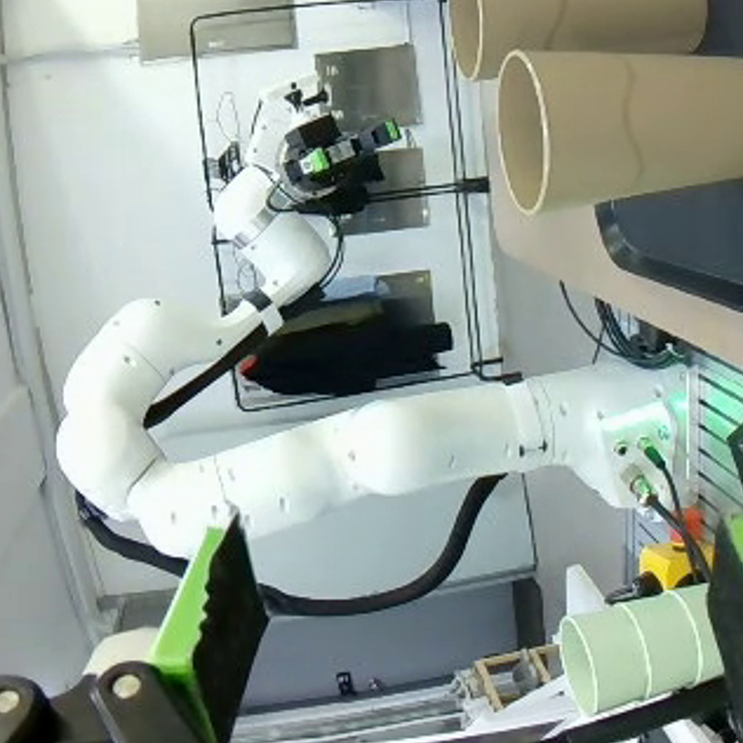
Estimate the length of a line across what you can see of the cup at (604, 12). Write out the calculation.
True size ≈ 17.1 cm
Endpoints: (450, 12), (706, 12)
Apparent size = 706 - 450 = 256 px
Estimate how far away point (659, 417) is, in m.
0.945
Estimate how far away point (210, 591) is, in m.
0.118
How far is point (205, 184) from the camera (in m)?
4.114
